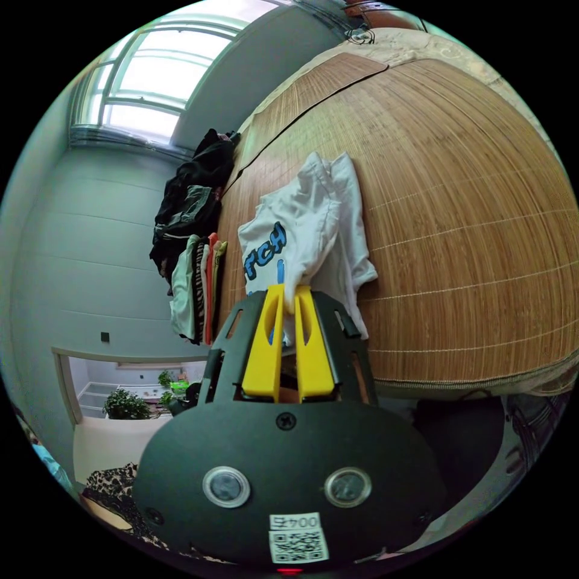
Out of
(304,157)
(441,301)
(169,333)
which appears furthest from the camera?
(169,333)

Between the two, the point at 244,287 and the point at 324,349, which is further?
the point at 244,287

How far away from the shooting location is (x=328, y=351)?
2.93 inches

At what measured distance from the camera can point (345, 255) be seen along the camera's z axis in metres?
0.236

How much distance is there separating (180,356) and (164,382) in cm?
311.9

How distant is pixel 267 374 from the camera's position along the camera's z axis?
65 mm

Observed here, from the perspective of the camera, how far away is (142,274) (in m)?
1.530

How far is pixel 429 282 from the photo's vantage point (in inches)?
6.77

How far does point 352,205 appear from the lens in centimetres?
24.4

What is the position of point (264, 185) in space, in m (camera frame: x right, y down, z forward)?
(-0.096, -0.376, 0.503)

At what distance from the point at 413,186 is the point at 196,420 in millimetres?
333

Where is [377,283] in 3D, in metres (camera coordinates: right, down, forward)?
(0.123, -0.016, 0.226)

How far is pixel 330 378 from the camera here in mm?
64

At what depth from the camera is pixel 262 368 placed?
67mm

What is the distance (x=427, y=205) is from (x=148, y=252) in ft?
7.989

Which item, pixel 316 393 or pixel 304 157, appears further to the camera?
pixel 304 157

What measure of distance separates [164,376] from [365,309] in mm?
5315

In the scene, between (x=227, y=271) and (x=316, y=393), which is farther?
(x=227, y=271)

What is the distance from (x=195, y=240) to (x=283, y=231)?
45.2 cm

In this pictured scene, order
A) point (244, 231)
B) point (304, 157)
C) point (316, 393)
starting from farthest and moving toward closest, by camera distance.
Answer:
point (244, 231) → point (304, 157) → point (316, 393)

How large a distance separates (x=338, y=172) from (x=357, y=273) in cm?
21.2

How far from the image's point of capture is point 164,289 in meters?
1.717

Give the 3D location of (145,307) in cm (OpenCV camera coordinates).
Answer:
(-172.4, 14.4, 152.9)
